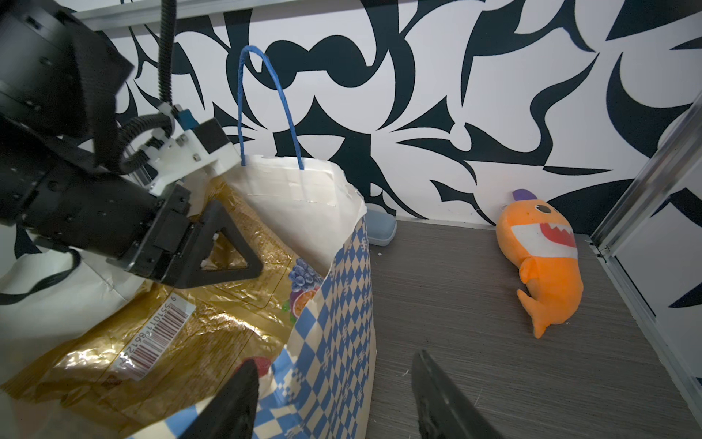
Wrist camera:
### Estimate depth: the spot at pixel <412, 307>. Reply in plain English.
Estimated at 0.416 metres.

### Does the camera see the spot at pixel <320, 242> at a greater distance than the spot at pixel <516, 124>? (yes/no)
No

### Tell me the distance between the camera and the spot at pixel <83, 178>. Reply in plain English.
About 0.162 metres from the camera.

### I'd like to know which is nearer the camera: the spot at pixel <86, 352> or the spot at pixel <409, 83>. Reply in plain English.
The nearer one is the spot at pixel <86, 352>.

